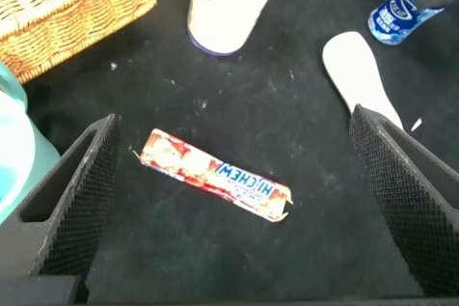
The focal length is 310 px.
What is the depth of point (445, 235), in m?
0.073
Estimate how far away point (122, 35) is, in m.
0.299
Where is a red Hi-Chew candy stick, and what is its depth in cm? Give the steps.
Position in the image: (170, 155)
Opposite edges: (146, 144), (283, 205)
Span in pixels = √((283 − 146)² + (205 − 144)²) = 150 px
True span ≈ 12.3 cm
Depth = focal length × true span ÷ span in pixels = 310 × 12.3 ÷ 150 = 25.4 cm
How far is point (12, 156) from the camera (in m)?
0.242
